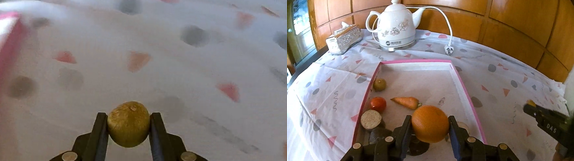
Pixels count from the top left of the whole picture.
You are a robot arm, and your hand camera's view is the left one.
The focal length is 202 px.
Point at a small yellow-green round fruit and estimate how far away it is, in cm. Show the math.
Position in the image: (129, 125)
Opposite edges: (107, 124), (149, 124)
Size in the image = 149 − 107 = 42 px
True size ≈ 2.3 cm
Distance = focal length × true size ÷ size in the image = 202 × 2.3 ÷ 42 = 11.1 cm
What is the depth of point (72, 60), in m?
0.220
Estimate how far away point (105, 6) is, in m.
0.282
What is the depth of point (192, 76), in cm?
20.1
